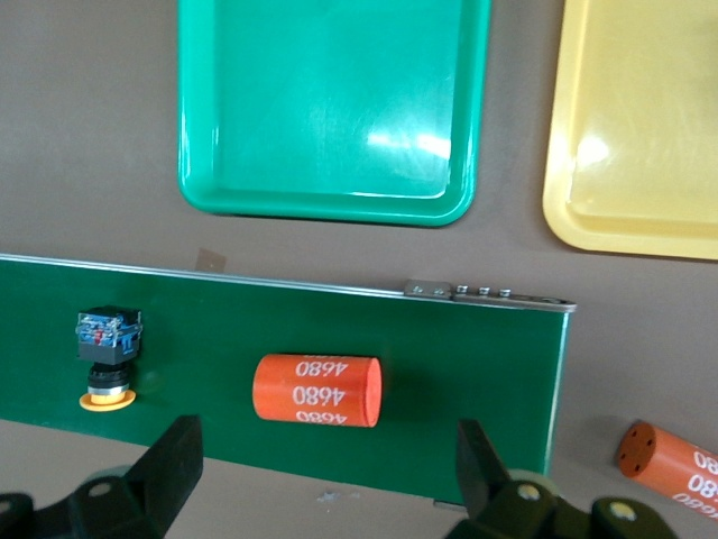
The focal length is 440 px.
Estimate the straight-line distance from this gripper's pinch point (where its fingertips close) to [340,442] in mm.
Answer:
178

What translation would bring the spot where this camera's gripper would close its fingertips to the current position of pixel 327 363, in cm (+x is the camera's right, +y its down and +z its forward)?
(-1.3, 0.3, 13.4)

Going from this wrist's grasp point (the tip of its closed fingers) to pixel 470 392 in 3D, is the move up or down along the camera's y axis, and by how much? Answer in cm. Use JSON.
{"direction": "down", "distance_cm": 2.5}

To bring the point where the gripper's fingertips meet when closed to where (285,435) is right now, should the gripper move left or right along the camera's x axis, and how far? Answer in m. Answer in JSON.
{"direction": "left", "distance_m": 0.048}

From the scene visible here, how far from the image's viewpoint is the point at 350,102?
361 millimetres

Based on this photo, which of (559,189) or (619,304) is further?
(619,304)

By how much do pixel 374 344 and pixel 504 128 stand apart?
7.69 inches

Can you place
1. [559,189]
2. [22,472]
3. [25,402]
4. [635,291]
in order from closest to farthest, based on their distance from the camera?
[559,189] < [635,291] < [25,402] < [22,472]

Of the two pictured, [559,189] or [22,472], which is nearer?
[559,189]

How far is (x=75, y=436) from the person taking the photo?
1.532 feet

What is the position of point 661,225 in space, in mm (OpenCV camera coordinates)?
(224, -35, 321)

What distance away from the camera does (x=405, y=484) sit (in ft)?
1.054

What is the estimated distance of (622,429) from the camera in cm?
35.2

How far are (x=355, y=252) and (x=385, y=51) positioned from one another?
166 mm

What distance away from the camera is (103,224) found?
42.8 cm

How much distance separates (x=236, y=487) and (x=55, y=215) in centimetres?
33.2

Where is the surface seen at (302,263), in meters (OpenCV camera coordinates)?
(-0.053, -0.007, 0.389)

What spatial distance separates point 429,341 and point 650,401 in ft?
0.641

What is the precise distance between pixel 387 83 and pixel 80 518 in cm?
34.1

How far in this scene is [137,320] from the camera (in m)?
0.347

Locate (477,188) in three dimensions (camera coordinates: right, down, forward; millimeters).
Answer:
(93, -67, 349)

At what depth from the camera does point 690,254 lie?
0.303 metres

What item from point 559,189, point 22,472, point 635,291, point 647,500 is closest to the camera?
point 559,189

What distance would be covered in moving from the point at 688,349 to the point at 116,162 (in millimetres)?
524

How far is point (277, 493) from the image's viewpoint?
1.396ft

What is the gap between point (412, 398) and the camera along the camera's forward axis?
0.313m

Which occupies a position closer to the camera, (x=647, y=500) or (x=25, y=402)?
(x=647, y=500)
